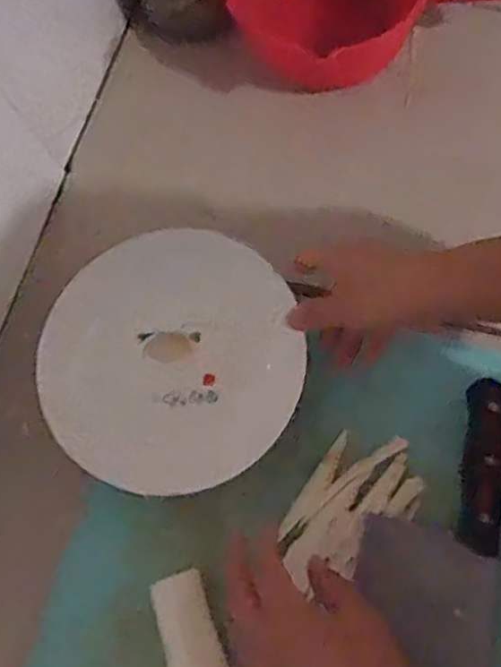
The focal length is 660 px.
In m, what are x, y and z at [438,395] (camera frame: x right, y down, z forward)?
(0.144, 0.047, 0.497)

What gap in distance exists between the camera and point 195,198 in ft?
1.87

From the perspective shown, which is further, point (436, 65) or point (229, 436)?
point (436, 65)

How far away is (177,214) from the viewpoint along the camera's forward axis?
0.57 meters

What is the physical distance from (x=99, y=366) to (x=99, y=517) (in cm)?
10.9

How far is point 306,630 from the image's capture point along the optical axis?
393 mm

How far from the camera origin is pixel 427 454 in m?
0.48

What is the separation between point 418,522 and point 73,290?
0.31m

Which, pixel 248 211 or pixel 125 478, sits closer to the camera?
pixel 125 478

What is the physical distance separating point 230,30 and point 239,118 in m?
0.08

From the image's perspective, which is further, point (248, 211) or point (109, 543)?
point (248, 211)

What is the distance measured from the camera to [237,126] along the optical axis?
23.32 inches

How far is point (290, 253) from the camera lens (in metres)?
0.52

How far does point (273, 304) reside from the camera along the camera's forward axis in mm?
523

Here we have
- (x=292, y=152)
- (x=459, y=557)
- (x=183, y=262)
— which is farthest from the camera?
(x=292, y=152)

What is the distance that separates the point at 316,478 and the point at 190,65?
388mm

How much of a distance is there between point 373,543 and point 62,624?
22.1 centimetres

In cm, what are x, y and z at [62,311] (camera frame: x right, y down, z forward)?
(-14.1, -1.9, 51.6)

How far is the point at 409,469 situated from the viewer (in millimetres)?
484

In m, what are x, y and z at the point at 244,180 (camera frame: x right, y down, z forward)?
(-0.005, -0.137, 0.580)

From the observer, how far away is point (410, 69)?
58.3 cm

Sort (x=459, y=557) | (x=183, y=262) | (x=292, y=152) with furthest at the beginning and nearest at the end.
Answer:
1. (x=292, y=152)
2. (x=183, y=262)
3. (x=459, y=557)

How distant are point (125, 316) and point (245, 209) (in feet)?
0.45
